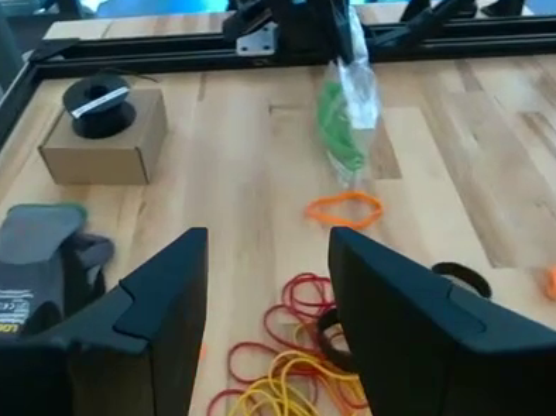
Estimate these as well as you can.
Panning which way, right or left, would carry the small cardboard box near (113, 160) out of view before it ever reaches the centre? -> right
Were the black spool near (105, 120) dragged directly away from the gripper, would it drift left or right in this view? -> left
